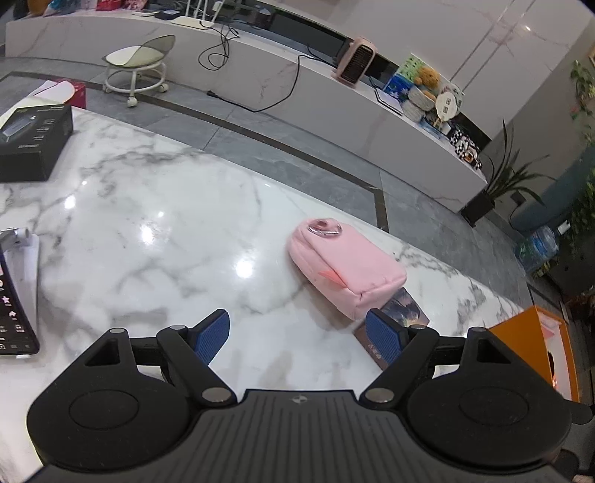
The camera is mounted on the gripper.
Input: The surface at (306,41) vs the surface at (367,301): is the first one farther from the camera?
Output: Yes.
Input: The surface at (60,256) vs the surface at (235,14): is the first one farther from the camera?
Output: No.
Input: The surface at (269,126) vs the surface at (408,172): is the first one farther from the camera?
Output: No.
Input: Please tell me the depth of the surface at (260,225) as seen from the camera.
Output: 0.307 metres.
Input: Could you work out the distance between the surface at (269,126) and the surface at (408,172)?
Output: 0.771 metres.
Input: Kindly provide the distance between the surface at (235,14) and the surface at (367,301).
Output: 1.460 metres.
